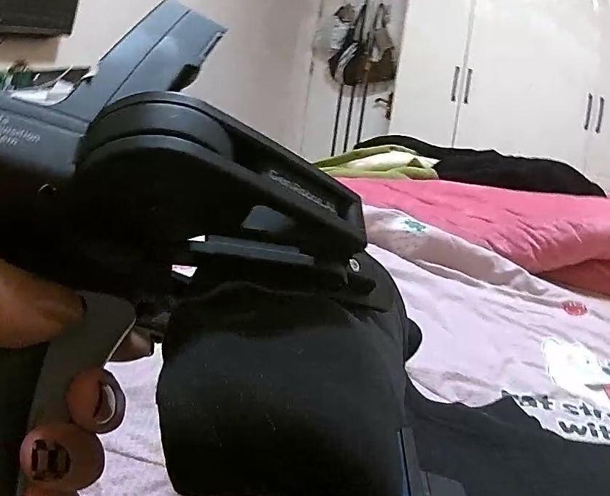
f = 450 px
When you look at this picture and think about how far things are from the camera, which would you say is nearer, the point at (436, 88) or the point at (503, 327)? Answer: The point at (503, 327)
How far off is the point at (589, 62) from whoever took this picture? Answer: 2058 mm
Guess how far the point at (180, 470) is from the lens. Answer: 85 mm
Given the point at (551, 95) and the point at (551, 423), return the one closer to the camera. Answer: The point at (551, 423)
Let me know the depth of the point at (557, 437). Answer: 265 mm
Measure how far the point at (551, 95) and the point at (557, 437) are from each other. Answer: 2510 mm
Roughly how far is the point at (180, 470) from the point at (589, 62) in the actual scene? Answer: 2810 mm
